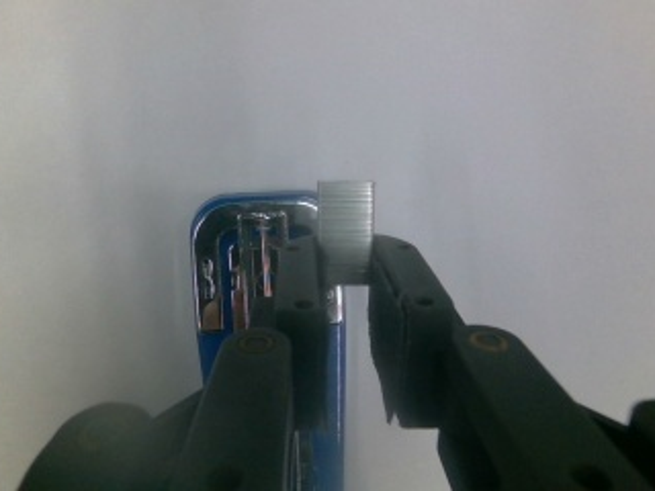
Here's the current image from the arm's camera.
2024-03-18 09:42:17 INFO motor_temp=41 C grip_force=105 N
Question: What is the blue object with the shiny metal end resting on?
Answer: It is resting on a plain whitish surface.

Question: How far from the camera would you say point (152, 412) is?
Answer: 174 mm

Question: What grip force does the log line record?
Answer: 105 N

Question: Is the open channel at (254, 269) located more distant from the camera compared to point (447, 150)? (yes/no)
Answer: no

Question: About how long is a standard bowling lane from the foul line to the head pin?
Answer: It is about 60 feet, or roughly 18.3 metres, from the foul line to the head pin.

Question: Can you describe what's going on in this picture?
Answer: Two dark gripper fingers reach in from the bottom of the view, with a small ridged piece pinched between their tips. Behind them, an object with shiny metallic parts rests on a plain, pale surface with nothing else around.

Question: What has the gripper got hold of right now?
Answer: It is holding a small silvery-grey block with fine ridged lines across it, which looks like a strip of staples.

